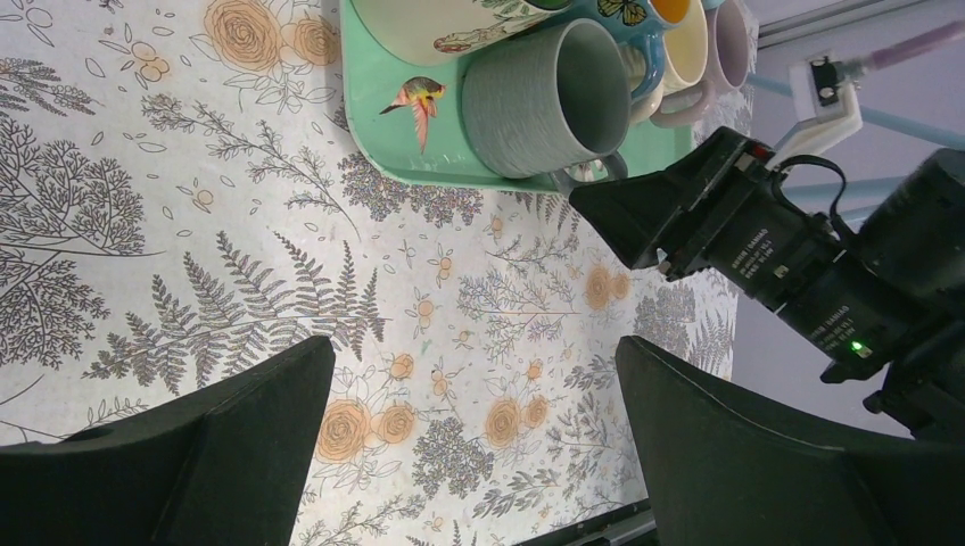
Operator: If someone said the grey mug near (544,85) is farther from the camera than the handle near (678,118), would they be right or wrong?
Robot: wrong
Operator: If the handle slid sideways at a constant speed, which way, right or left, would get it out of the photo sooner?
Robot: right
